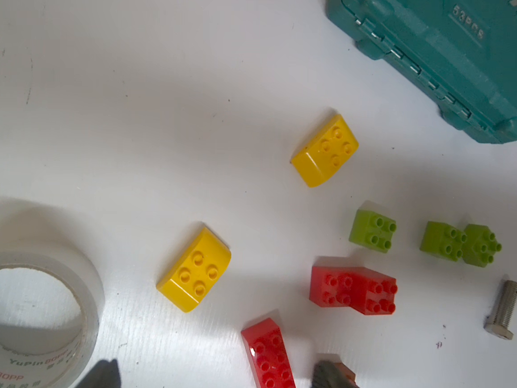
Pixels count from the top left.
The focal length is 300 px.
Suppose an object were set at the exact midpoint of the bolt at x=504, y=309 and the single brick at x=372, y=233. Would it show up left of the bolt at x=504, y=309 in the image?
Yes

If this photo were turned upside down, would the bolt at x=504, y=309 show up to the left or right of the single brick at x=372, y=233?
Left

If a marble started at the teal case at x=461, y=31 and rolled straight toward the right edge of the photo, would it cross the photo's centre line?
No

